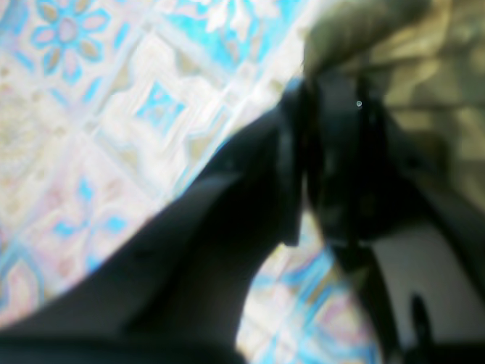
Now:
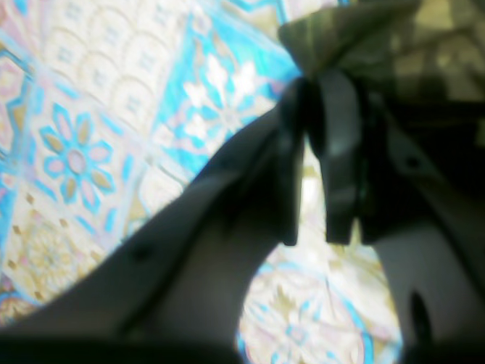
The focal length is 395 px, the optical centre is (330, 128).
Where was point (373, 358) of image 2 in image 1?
out of view
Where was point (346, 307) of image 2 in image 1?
out of view
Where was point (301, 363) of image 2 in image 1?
out of view
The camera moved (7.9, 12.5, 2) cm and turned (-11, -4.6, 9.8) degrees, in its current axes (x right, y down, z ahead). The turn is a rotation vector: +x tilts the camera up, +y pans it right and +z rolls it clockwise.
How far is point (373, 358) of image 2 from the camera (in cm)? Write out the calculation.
Same point in image 1: out of view, so can't triangulate
Depth by eye ≈ 20.1 cm
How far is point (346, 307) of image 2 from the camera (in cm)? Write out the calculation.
Same point in image 1: out of view, so can't triangulate
Depth by eye ≈ 20.1 cm
